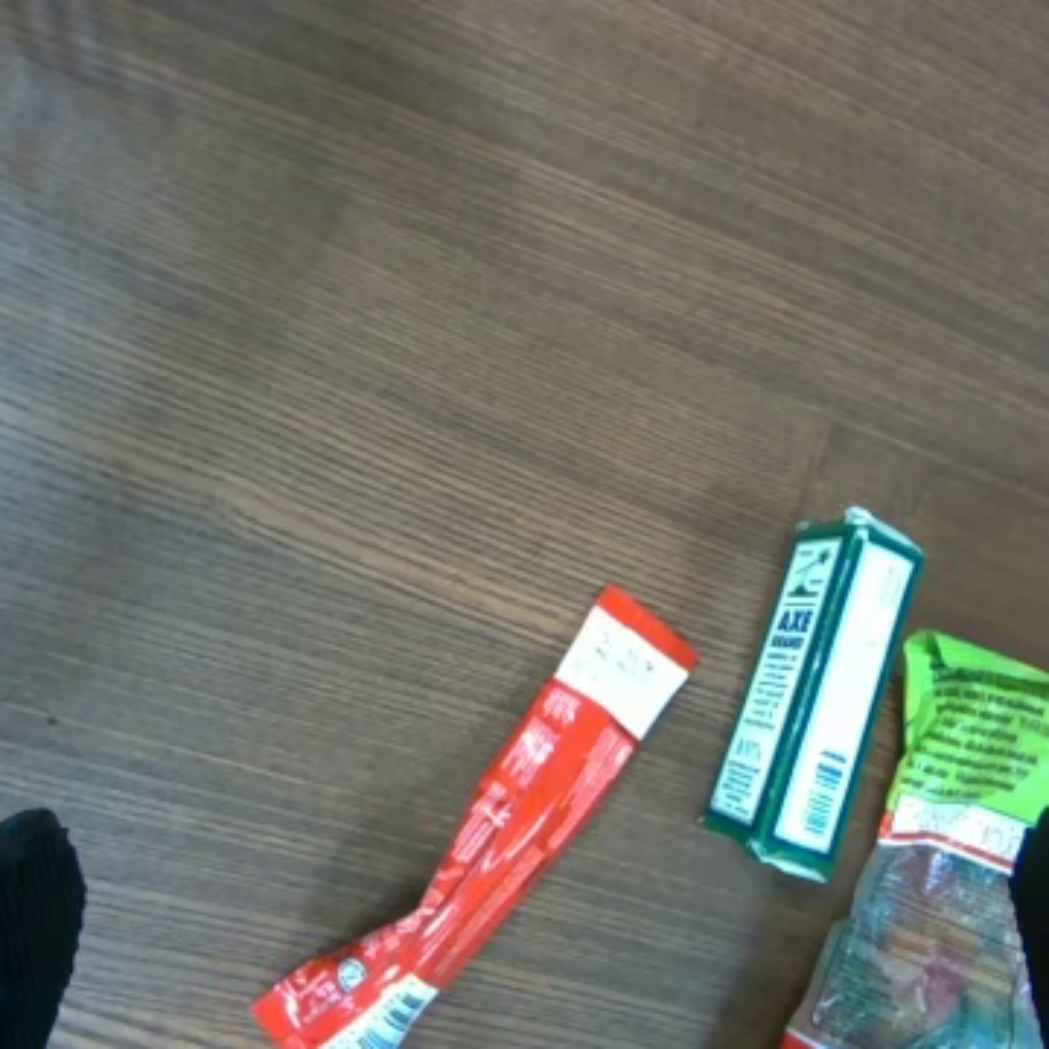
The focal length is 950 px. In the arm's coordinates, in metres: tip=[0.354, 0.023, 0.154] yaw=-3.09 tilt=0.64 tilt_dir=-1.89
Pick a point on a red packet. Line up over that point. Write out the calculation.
Red packet: at (354, 995)
Where the gripper would land: (386, 732)
Offset right in the image: about -0.007 m
Offset up in the image: about -0.065 m
Image right, in the arm's axes = (cos(yaw), sin(yaw)) = (cos(-3.09), sin(-3.09)) = (-0.999, -0.052)
Image up, in the arm's axes = (-sin(yaw), cos(yaw)) = (0.052, -0.999)
Move = offset right * image right + offset up * image up = -0.007 * (-0.999, -0.052) + (-0.065) * (0.052, -0.999) = (0.004, 0.065) m
Goal = tip + move = (0.354, 0.023) + (0.004, 0.065) = (0.358, 0.088) m
Distance to move = sqrt(0.004^2 + 0.065^2) = 0.065 m
Lined up to begin with (within 0.02 m)? 0.065 >= 0.02, so no
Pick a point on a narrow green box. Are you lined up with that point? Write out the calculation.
Narrow green box: at (779, 802)
Where the gripper would land: (386, 732)
Offset right in the image: about 0.102 m
Offset up in the image: about -0.017 m
Image right, in the arm's axes = (cos(yaw), sin(yaw)) = (cos(-3.09), sin(-3.09)) = (-0.999, -0.052)
Image up, in the arm's axes = (-sin(yaw), cos(yaw)) = (0.052, -0.999)
Move = offset right * image right + offset up * image up = 0.102 * (-0.999, -0.052) + (-0.017) * (0.052, -0.999) = (-0.103, 0.012) m
Goal = tip + move = (0.354, 0.023) + (-0.103, 0.012) = (0.251, 0.035) m
Distance to move = sqrt((-0.103)^2 + 0.012^2) = 0.104 m
Lined up (within 0.02 m)? 0.104 >= 0.02, so no
